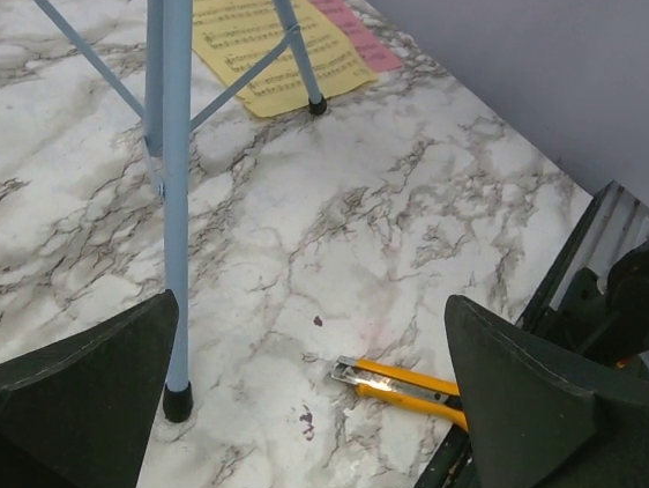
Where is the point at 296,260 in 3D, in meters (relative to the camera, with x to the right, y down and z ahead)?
(-0.025, 0.015, 0.405)

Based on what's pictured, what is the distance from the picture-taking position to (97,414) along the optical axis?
0.100 m

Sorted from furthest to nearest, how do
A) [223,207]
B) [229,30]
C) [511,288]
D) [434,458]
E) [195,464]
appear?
[229,30] → [511,288] → [223,207] → [434,458] → [195,464]

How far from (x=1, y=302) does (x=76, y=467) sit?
0.899 ft

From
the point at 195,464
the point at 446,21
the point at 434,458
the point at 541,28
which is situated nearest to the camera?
the point at 195,464

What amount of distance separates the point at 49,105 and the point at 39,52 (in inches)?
2.75

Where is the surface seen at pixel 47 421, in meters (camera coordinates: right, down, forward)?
(-0.051, 0.032, 0.082)

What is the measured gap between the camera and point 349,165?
1.616 feet

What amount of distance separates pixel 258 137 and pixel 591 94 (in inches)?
18.21

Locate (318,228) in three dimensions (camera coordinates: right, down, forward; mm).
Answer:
(-6, -15, 432)

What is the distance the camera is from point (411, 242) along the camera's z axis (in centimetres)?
46.4

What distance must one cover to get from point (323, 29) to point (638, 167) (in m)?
0.475

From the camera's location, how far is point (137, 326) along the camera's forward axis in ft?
0.395

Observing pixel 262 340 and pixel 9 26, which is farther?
pixel 9 26

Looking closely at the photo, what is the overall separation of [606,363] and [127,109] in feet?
1.687

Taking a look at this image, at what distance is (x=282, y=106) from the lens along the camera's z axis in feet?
1.646

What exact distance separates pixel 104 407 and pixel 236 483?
0.230 meters

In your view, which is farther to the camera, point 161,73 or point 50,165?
point 50,165

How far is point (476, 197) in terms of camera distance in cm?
54.0

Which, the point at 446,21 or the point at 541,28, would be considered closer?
the point at 541,28

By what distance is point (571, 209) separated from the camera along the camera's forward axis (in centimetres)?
59.3

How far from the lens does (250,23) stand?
22.22 inches

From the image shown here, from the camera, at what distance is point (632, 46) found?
1.811ft
